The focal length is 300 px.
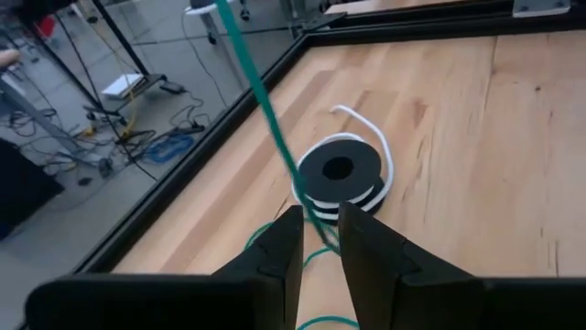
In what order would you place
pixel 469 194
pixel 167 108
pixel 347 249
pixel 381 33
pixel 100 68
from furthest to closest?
pixel 100 68 → pixel 167 108 → pixel 381 33 → pixel 469 194 → pixel 347 249

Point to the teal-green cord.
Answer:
(265,96)

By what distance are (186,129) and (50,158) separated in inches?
42.48

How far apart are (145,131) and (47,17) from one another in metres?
1.02

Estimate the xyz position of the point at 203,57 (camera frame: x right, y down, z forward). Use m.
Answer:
(-0.902, -1.089, 2.910)

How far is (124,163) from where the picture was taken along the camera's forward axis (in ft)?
6.35

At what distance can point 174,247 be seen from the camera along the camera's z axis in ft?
0.91

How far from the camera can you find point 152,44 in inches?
147.66

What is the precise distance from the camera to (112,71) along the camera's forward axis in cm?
289.6

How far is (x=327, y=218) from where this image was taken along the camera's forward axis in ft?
0.79

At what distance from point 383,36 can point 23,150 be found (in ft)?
8.53

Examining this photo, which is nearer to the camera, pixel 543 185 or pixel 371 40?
pixel 543 185

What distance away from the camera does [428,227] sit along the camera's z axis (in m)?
0.22

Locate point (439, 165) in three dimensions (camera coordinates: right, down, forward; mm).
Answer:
(124, -2, 253)

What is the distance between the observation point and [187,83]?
2.55 metres

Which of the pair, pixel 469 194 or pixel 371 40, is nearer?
pixel 469 194

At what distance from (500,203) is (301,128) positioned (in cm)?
20.8

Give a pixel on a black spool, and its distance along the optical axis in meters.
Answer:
(339, 170), 0.247 meters

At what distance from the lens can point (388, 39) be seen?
432 mm
